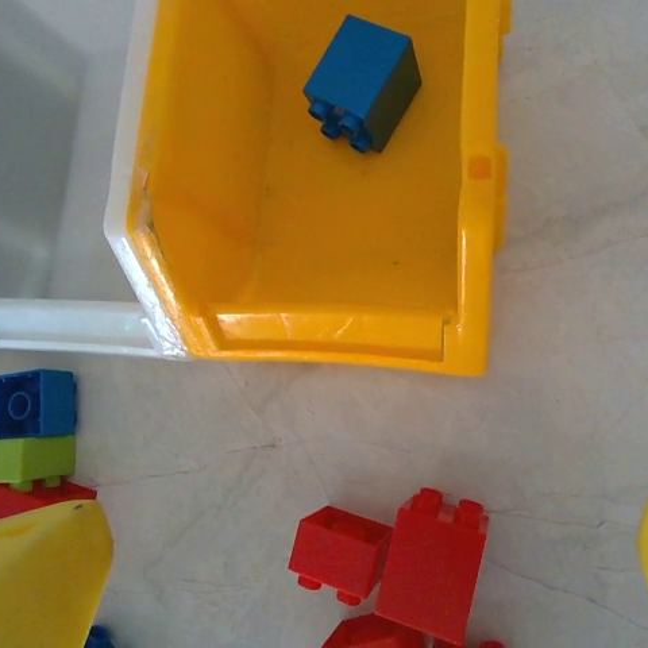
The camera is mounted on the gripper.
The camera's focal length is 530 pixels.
the blue brick measured width (millimeters): 42
the orange-yellow bin at (478, 203) vs the blue brick farther: blue brick
the orange-yellow bin at (478, 203) → the white bin at (58, 326) length (millimeters): 188
the white bin at (58, 326) depth (millimeters): 231
